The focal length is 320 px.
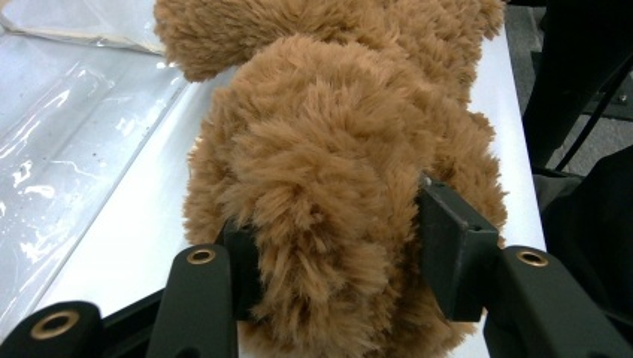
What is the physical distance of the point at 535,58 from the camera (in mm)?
1177

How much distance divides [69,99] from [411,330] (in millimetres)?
302

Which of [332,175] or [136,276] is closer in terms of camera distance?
[332,175]

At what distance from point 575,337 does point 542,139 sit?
492 mm

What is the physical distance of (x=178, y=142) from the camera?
0.23 m

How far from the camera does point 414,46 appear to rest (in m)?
0.13

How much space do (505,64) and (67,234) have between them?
35.5 cm

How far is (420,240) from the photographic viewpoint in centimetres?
8.5

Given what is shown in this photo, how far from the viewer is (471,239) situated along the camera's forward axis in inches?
2.67

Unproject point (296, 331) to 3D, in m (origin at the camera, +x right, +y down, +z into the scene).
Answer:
(-0.004, 0.034, 0.072)

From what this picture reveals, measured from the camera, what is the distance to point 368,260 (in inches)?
2.89

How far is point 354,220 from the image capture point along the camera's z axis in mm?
73

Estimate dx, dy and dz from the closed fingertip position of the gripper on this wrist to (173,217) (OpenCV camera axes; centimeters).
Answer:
(-10.0, 1.8, 9.3)

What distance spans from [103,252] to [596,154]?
4.228 feet

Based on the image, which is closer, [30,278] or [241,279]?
[241,279]

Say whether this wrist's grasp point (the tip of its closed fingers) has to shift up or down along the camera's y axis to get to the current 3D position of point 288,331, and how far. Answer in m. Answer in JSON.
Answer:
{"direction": "down", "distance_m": 0.028}

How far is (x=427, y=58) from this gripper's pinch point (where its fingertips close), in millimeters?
68

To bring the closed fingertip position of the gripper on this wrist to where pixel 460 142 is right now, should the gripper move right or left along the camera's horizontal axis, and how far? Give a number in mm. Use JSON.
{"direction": "right", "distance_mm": 34}

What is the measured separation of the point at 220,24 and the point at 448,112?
0.393ft

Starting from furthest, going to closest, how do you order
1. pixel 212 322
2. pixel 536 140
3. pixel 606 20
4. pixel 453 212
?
pixel 536 140
pixel 606 20
pixel 453 212
pixel 212 322

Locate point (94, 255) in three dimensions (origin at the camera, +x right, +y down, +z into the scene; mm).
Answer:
(-131, 46, 190)

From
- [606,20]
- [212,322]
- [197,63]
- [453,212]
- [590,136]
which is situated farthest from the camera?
[590,136]

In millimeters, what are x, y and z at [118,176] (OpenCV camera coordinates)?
(-134, -1, 220)

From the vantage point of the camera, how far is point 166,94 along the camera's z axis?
261mm

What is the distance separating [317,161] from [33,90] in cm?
30.8

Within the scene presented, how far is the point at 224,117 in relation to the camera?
3.59 inches
